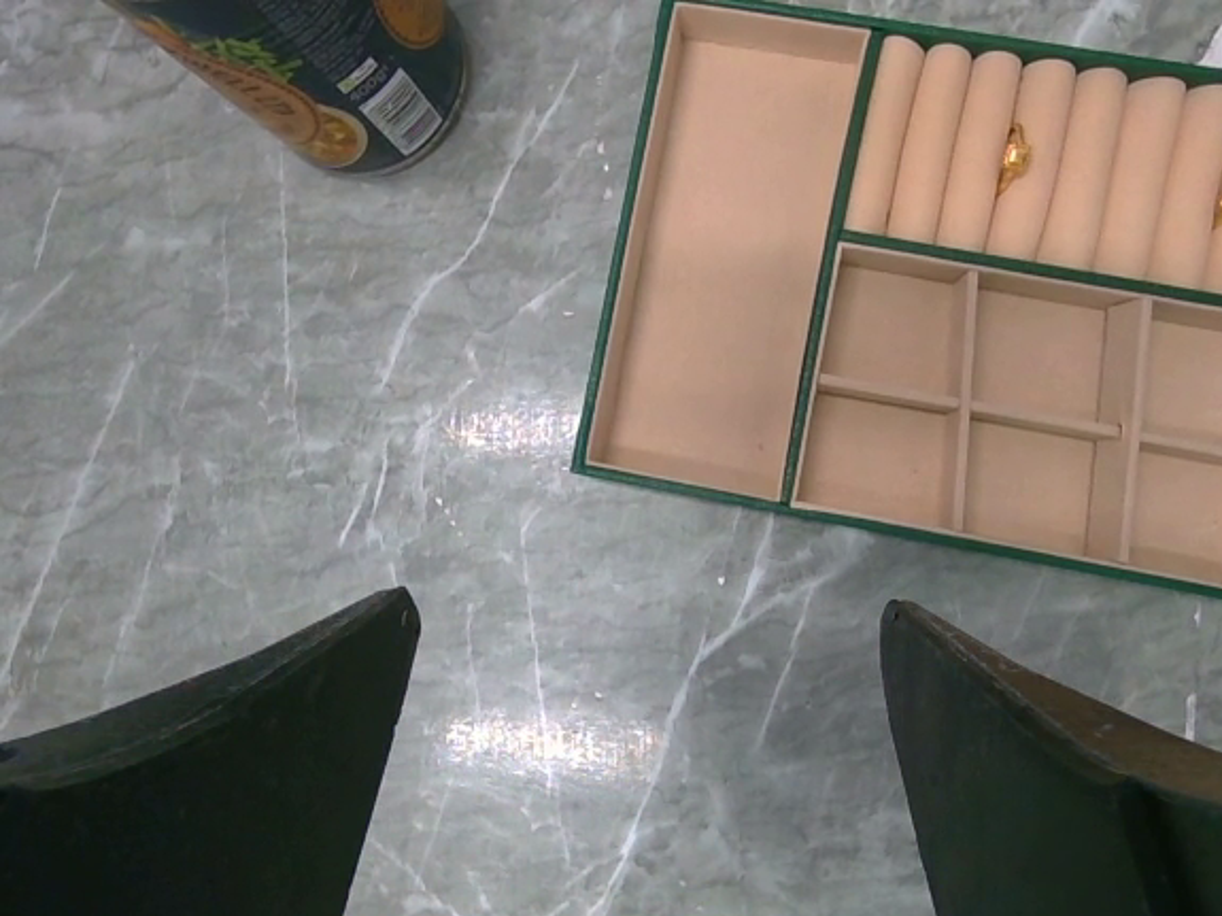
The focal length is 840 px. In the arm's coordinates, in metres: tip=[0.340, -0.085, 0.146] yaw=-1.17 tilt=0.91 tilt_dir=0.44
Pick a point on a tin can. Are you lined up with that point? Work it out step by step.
Tin can: at (355, 79)
Spot straight below the gripper: (683, 579)
Error right in the image ≈ -0.091 m
Error up in the image ≈ 0.143 m
Image right, in the arm's axes = (cos(yaw), sin(yaw)) = (cos(-1.17), sin(-1.17)) = (0.390, -0.921)
Image up, in the arm's axes = (-sin(yaw), cos(yaw)) = (0.921, 0.390)
Move = error right × image right + error up × image up = -0.091 × (0.390, -0.921) + 0.143 × (0.921, 0.390) = (0.096, 0.140) m
Goal = tip + move = (0.340, -0.085) + (0.096, 0.140) = (0.436, 0.055) m
Length of the move = √(0.096² + 0.140²) = 0.170 m
Lined up (within 0.02 m)? 0.170 ≥ 0.02, so no
